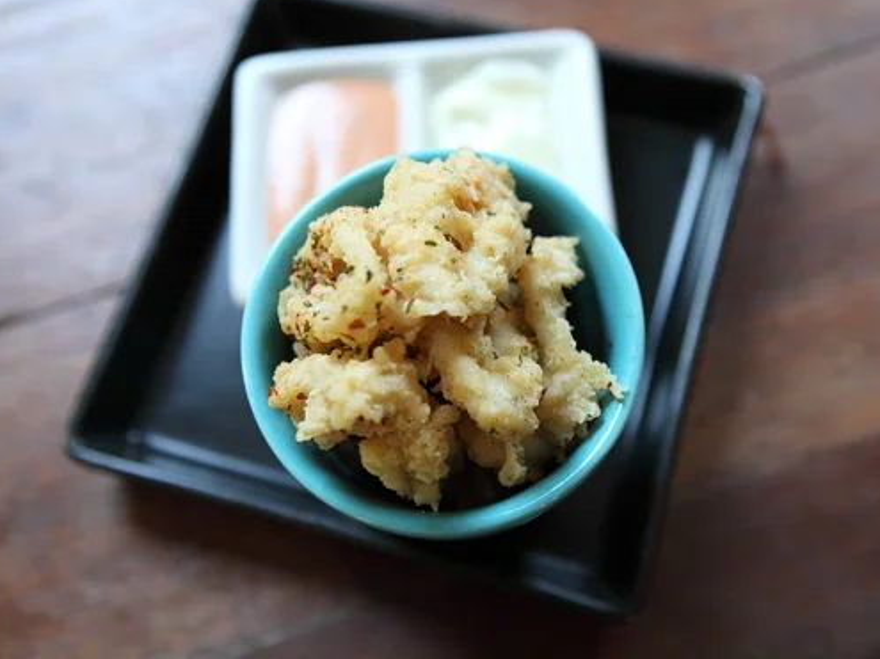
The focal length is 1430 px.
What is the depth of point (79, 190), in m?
0.549
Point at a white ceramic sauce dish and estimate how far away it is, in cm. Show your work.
Location: (432, 112)
Edge pixels: (233, 148), (600, 87)
Span in the image = sqrt((600 - 233)**2 + (148 - 87)**2) = 372 px
Real span ~ 13.0 cm
Distance from the camera = focal length * real span / span in the image = 1430 * 13.0 / 372 = 50.0 cm
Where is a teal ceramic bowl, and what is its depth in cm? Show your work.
Location: (587, 315)
Edge pixels: (256, 421), (640, 301)
Span in the image = sqrt((640 - 256)**2 + (421 - 301)**2) = 402 px
Real span ~ 11.3 cm
Distance from the camera = focal length * real span / span in the image = 1430 * 11.3 / 402 = 40.2 cm
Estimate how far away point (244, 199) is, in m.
0.493
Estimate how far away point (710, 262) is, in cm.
49.2
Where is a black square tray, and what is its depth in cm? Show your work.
Location: (196, 317)
Edge pixels: (84, 391), (719, 258)
Span in the image = sqrt((719 - 84)**2 + (391 - 258)**2) = 649 px
Real span ~ 22.8 cm
Distance from the camera = focal length * real span / span in the image = 1430 * 22.8 / 649 = 50.2 cm
